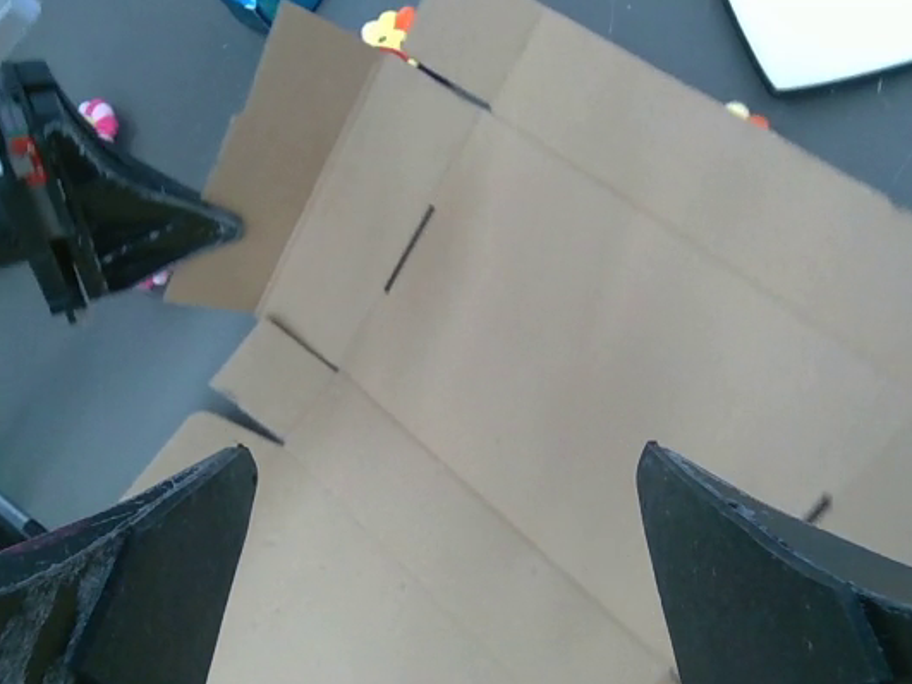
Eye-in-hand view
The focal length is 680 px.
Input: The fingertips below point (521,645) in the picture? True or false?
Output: False.
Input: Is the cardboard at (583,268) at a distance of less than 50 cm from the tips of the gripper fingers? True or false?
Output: True.
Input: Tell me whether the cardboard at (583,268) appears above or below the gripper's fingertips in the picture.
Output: Above.
